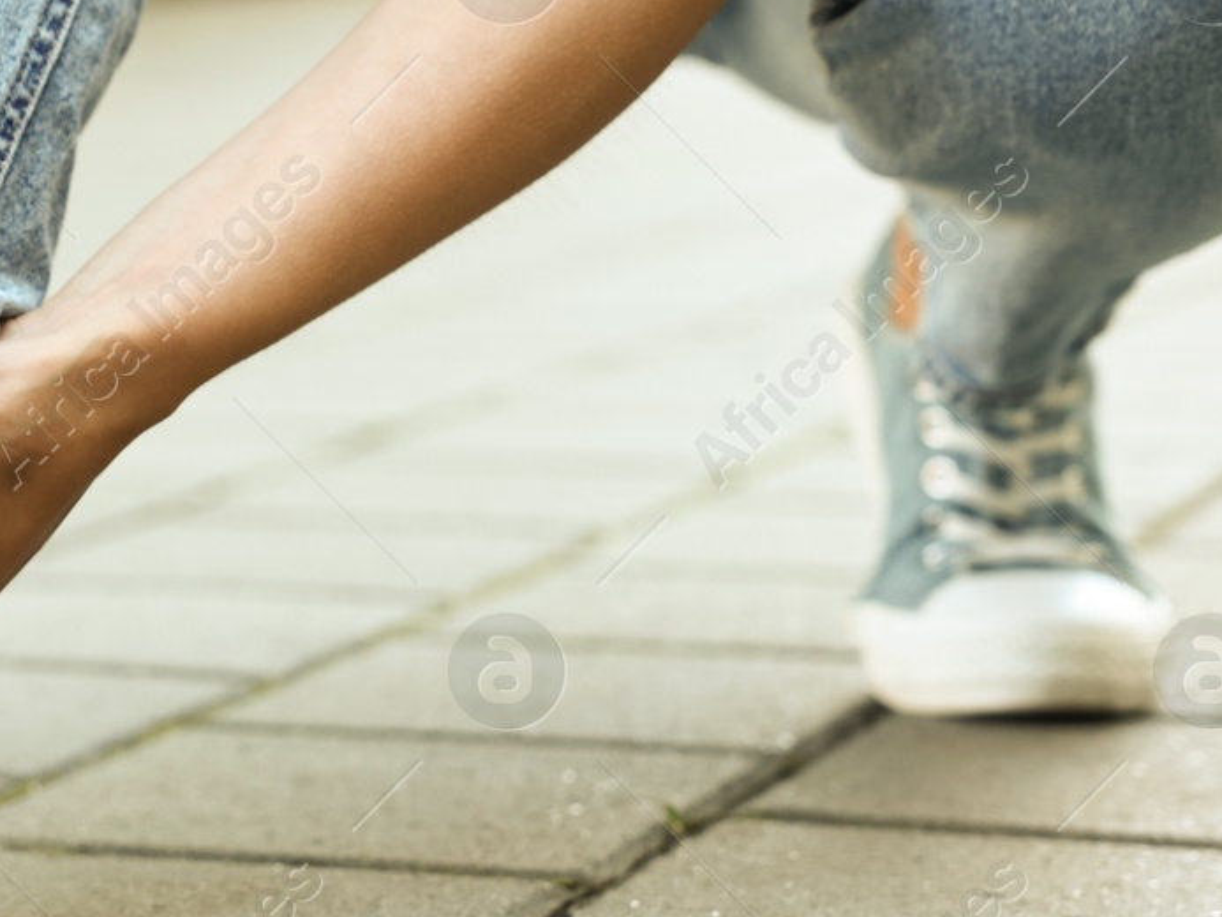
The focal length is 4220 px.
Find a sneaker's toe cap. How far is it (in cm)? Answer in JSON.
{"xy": [1016, 644], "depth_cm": 144.2}
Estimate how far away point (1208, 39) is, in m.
1.22
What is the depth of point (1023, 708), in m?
1.45
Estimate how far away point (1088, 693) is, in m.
1.44
